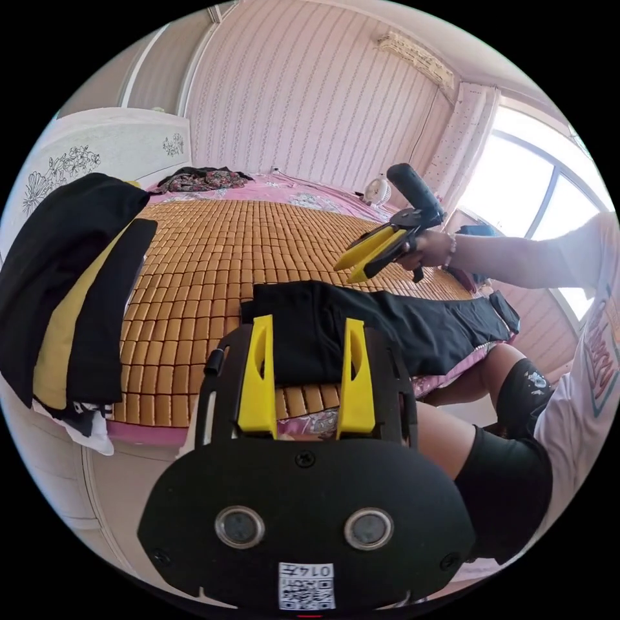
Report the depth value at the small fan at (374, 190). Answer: 1131 millimeters
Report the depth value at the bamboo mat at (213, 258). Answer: 337 millimeters
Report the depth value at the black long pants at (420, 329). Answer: 334 millimeters
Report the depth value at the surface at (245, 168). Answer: 1272 millimeters
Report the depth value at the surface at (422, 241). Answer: 239 millimeters
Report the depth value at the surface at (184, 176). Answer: 672 millimeters
